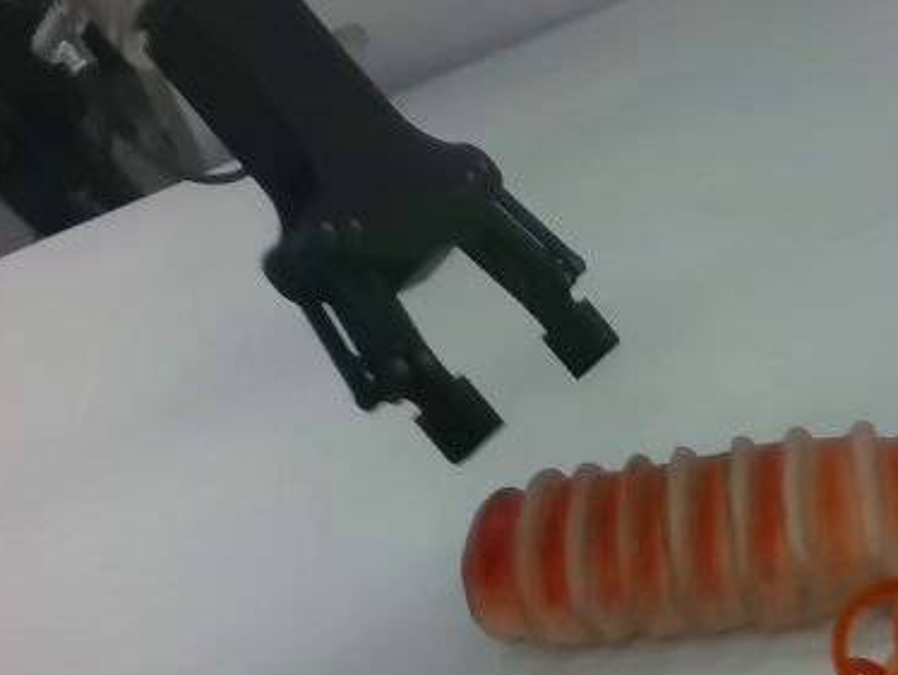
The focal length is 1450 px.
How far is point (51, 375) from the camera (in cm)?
76.7
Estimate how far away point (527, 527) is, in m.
0.47
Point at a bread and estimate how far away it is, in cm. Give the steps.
Location: (711, 532)
Edge pixels: (689, 451), (719, 633)
Size in pixels = √((719 − 689)² + (633 − 451)²) = 184 px
True size ≈ 6.0 cm
Depth = focal length × true size / size in pixels = 1450 × 6.0 / 184 = 47.3 cm
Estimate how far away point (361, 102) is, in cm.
37.7
